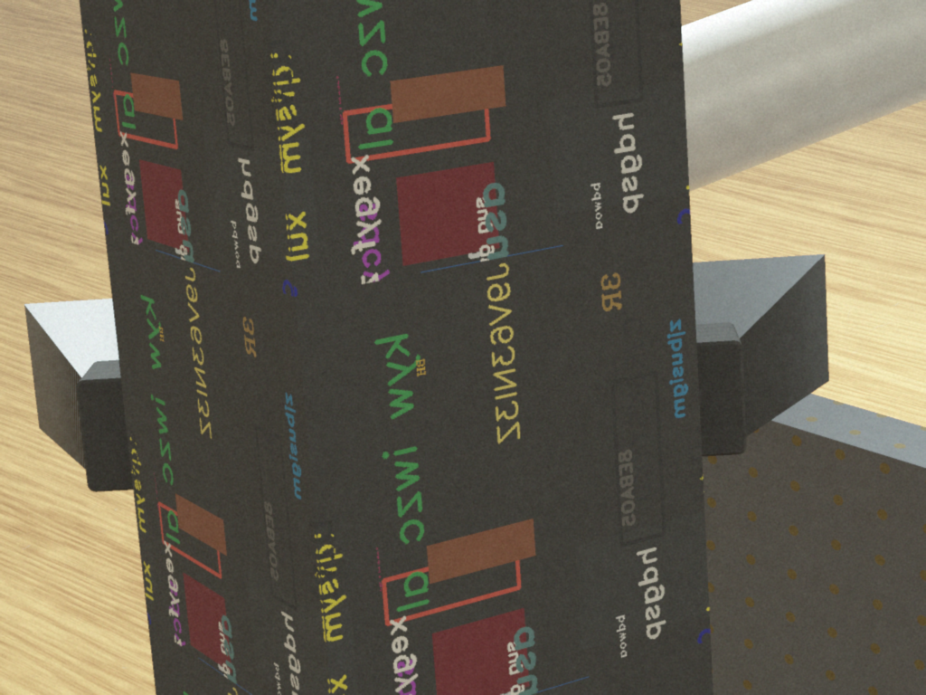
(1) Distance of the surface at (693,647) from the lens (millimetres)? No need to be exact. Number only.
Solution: 354
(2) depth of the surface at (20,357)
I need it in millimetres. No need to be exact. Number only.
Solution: 2706
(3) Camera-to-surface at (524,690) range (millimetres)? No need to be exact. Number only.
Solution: 338
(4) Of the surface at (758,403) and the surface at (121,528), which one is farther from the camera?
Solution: surface at (121,528)
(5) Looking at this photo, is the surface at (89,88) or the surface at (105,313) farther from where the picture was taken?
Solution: surface at (105,313)
